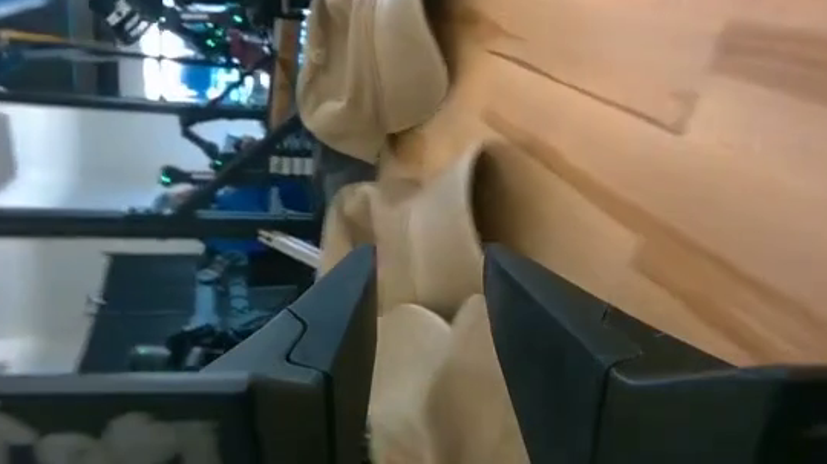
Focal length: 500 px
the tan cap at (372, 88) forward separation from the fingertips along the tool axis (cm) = 33.4
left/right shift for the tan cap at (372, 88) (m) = left 0.029
